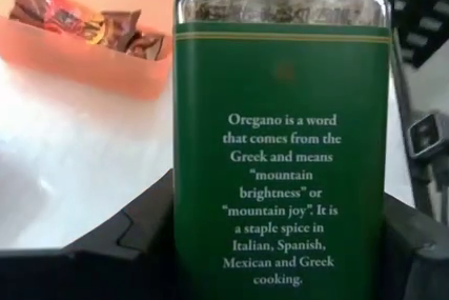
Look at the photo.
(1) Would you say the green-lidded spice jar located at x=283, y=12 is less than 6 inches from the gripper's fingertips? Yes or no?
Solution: yes
